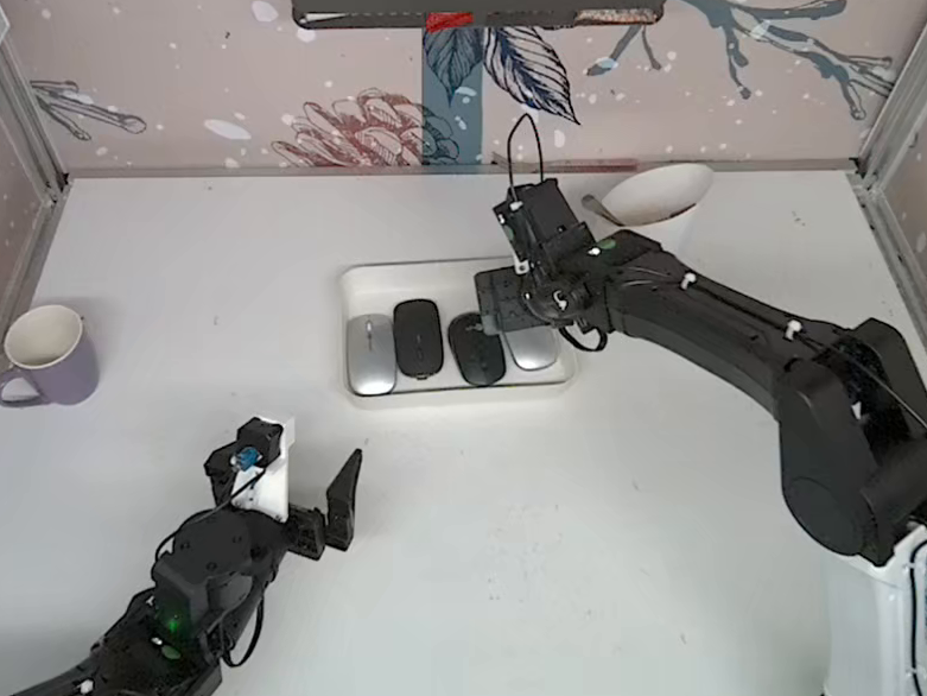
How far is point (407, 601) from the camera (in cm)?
85.2
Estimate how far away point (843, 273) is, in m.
1.112
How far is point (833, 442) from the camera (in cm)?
52.5
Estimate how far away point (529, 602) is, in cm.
85.0
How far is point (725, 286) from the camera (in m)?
0.642
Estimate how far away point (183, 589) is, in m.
0.618
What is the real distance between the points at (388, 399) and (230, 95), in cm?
48.5
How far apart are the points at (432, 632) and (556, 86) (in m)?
0.718
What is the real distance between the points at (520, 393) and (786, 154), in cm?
58.3
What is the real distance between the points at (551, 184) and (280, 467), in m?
0.340
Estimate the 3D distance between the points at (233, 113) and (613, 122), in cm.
53.6
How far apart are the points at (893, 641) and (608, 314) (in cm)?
29.6
